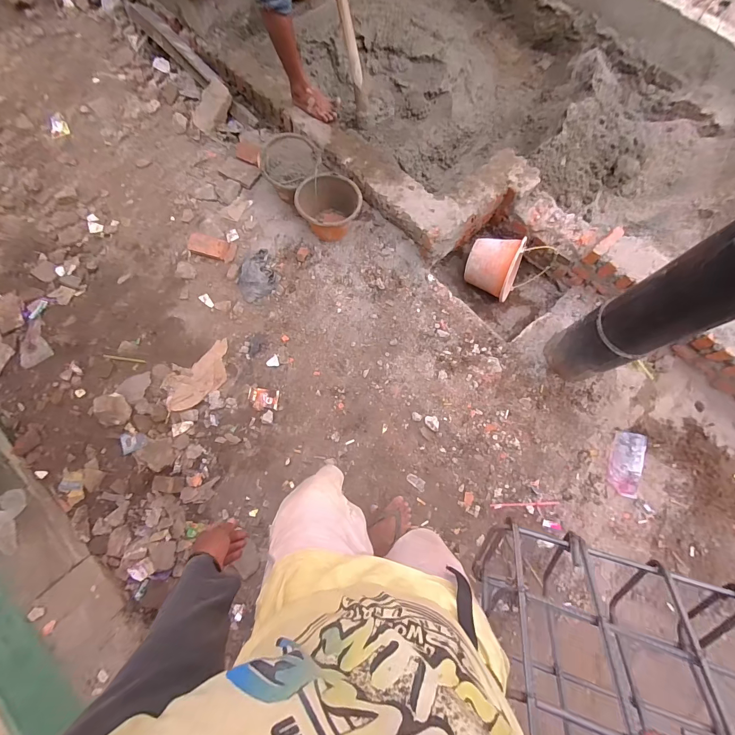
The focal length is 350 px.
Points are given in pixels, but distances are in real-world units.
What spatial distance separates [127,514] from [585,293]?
1.925 metres

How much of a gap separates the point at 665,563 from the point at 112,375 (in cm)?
207.3

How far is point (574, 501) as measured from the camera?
48.52 inches

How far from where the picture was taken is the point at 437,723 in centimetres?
21.4

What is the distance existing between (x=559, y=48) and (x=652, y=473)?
75.19 inches

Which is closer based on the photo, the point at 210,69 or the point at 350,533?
the point at 350,533

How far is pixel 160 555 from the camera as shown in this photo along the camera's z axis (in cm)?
116.3

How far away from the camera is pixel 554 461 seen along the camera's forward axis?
1.260 m

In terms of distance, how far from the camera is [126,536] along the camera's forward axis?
3.832 ft

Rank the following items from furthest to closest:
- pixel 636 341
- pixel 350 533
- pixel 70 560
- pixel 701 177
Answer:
pixel 701 177 > pixel 70 560 > pixel 636 341 > pixel 350 533

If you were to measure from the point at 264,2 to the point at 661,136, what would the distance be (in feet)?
5.546

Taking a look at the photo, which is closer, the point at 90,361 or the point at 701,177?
the point at 90,361

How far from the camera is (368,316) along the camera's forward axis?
4.640ft

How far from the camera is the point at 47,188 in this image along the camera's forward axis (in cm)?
144.2

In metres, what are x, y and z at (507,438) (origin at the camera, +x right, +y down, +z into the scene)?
(0.514, 0.261, 1.277)

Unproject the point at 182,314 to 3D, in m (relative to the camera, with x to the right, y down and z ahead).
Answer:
(-0.740, -0.211, 1.389)

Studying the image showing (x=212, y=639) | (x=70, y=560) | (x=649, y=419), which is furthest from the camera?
(x=649, y=419)

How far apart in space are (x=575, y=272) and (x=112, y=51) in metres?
2.273

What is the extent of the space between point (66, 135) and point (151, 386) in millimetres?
1191

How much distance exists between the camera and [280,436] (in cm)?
129.5

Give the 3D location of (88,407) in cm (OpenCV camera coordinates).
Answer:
(-102.9, 14.8, 128.3)

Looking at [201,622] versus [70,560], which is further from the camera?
[70,560]

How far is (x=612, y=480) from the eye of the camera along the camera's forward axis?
48.87 inches
